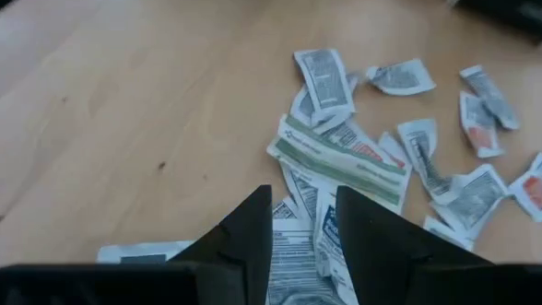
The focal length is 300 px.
Prompt: Estimate how far point 100,156 lies from point 540,217 in the physical scene. (in cm)
Response: 28

Prompt: Estimate how far point 342,174 lies from point 301,25 in the physical scene. (in cm)
Response: 13

Prompt: Estimate how far point 395,61 lies from point 107,172 in the physical scene. (in cm)
Response: 22

Prompt: Need the farther of point 96,256 and point 540,217 from the camera.
Response: point 540,217

Prompt: How much distance separates the camera from point 395,61? (in cm)
Response: 24

Prompt: please estimate depth for point 100,156
(in cm)
Response: 16

